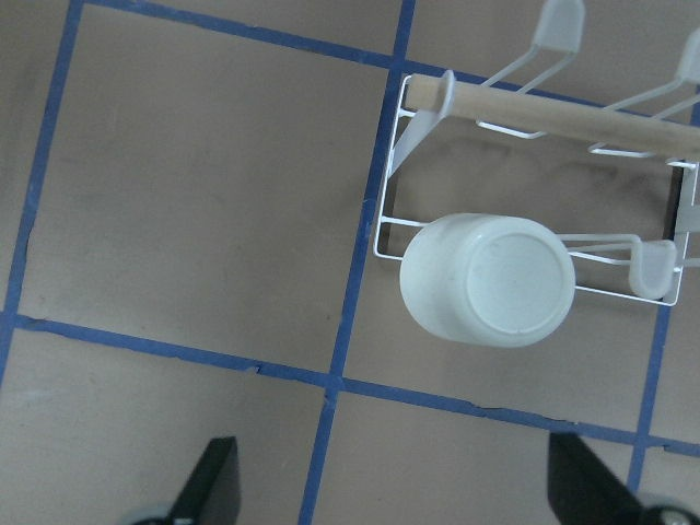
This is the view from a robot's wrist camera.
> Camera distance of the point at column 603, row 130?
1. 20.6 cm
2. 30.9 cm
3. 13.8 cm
1. 20.6 cm
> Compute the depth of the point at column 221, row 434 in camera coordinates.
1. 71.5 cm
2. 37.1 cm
2. 37.1 cm
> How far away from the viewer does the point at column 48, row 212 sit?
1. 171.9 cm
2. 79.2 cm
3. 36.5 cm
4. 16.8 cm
3. 36.5 cm
